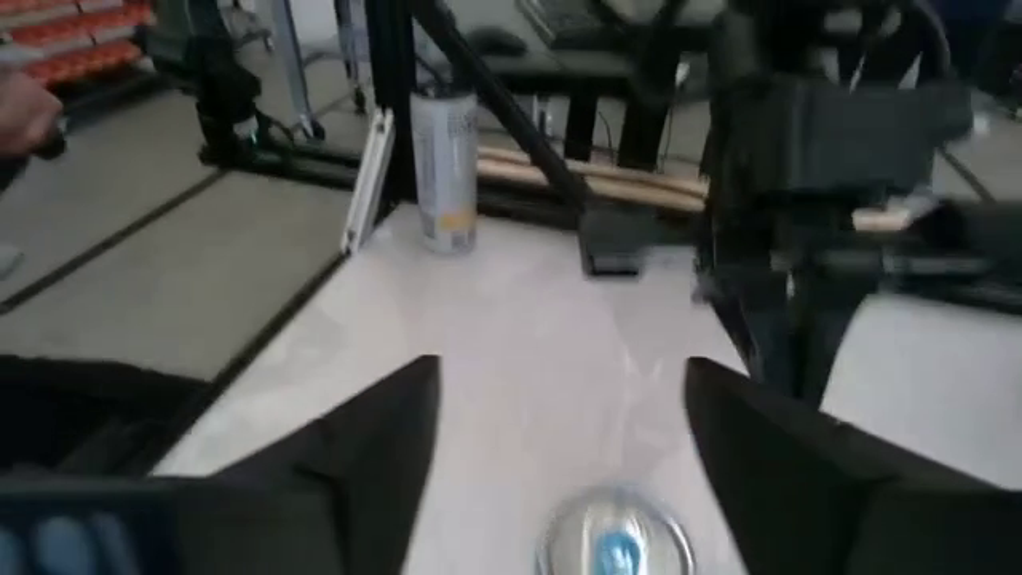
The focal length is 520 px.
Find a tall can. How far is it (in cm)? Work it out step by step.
Position in the image: (444, 133)
Edge pixels: (443, 91), (443, 253)
Size in pixels = 253 - 91 = 162 px
True size ≈ 15.5 cm
Distance = focal length * true size / size in pixels = 520 * 15.5 / 162 = 49.8 cm
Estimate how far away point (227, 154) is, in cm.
66.1
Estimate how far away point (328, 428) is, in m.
0.071
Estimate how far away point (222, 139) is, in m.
0.648
